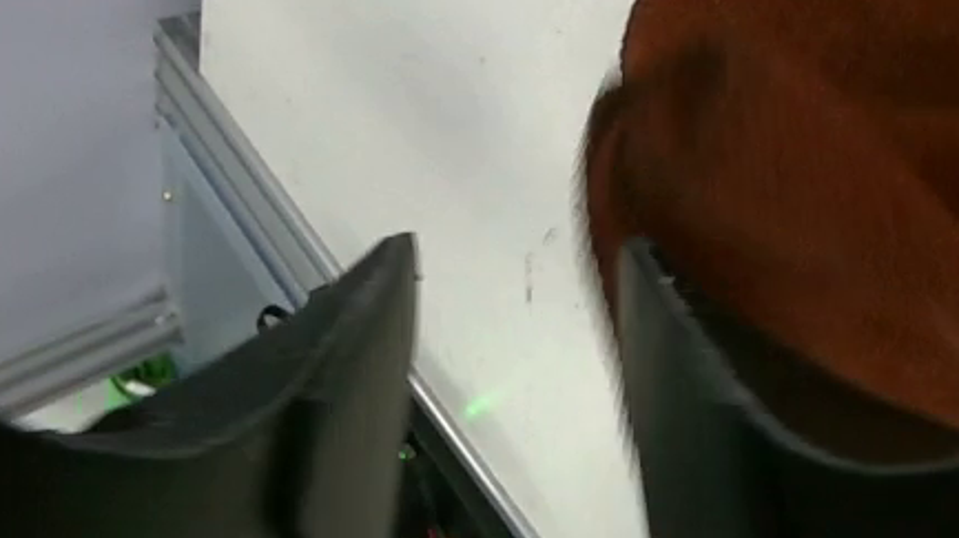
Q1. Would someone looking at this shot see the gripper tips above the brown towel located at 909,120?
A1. no

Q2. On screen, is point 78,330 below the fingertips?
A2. yes

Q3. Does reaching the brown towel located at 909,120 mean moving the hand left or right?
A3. right

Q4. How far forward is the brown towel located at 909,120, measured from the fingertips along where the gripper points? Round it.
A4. 4 centimetres

